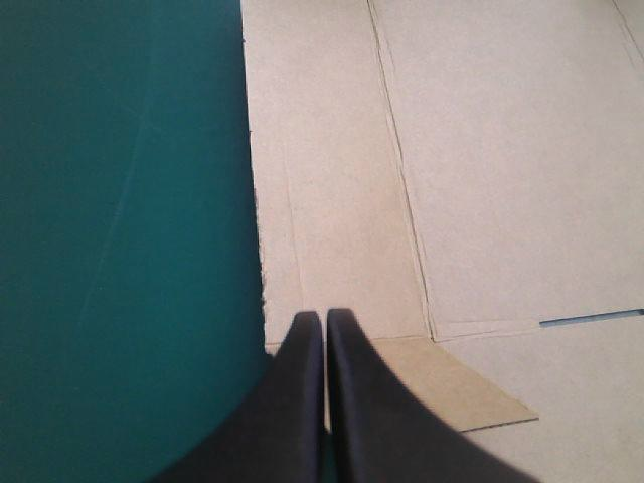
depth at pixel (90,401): 28 cm.
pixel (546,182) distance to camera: 31 cm.
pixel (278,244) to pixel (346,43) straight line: 16 cm.
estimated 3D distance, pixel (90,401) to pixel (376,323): 17 cm.
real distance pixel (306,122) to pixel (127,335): 17 cm.
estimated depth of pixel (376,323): 28 cm.
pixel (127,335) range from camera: 29 cm.
